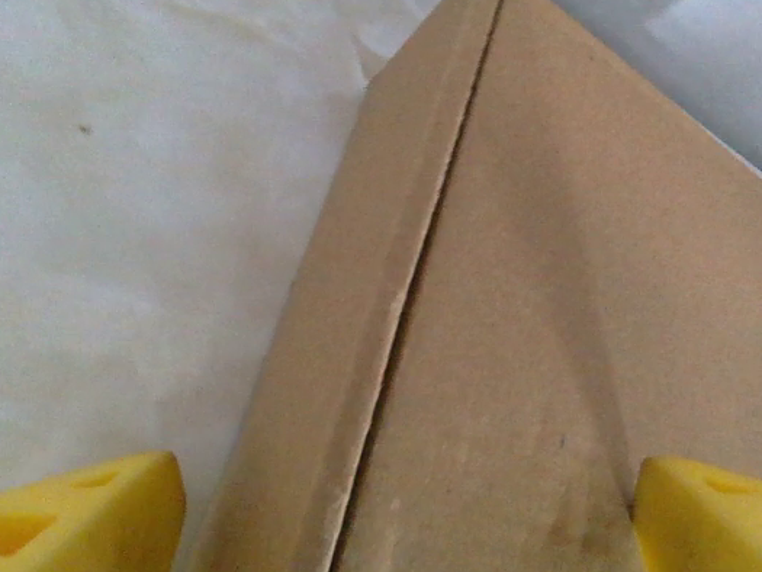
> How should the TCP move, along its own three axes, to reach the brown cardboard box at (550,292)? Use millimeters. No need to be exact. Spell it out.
Twenty-four millimetres right, twenty-eight millimetres up, fifteen millimetres forward.
